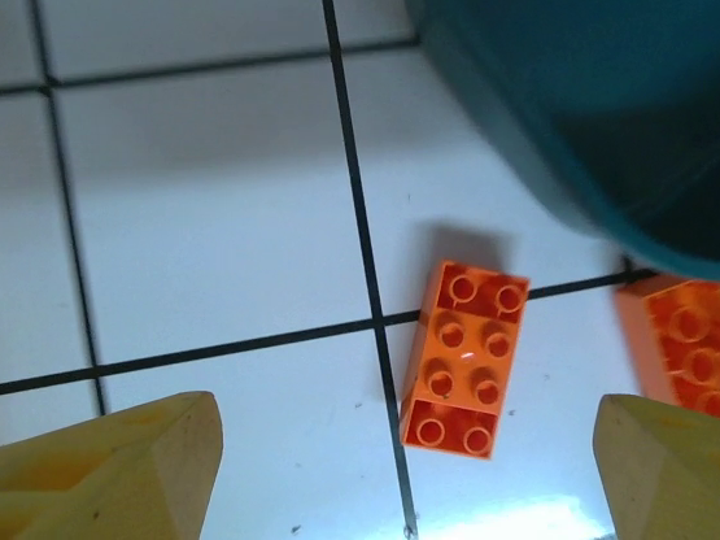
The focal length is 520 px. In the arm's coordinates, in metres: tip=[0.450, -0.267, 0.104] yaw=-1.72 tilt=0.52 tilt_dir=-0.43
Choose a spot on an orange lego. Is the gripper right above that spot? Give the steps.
Orange lego: at (465, 358)
Spot straight below the gripper: (365, 334)
Error right in the picture ≈ 0.032 m
Error up in the picture ≈ -0.005 m
Picture right, in the arm's axes = (cos(yaw), sin(yaw)) = (cos(-1.72), sin(-1.72)) = (-0.149, -0.989)
Picture up, in the arm's axes = (-sin(yaw), cos(yaw)) = (0.989, -0.149)
Move = error right × picture right + error up × picture up = 0.032 × (-0.149, -0.989) + (-0.005) × (0.989, -0.149) = (-0.010, -0.031) m
Target = tip + move = (0.450, -0.267) + (-0.010, -0.031) = (0.440, -0.298) m
Length of the move = √((-0.010)² + (-0.031)²) = 0.033 m
Lined up (within 0.02 m)? 0.033 ≥ 0.02, so no
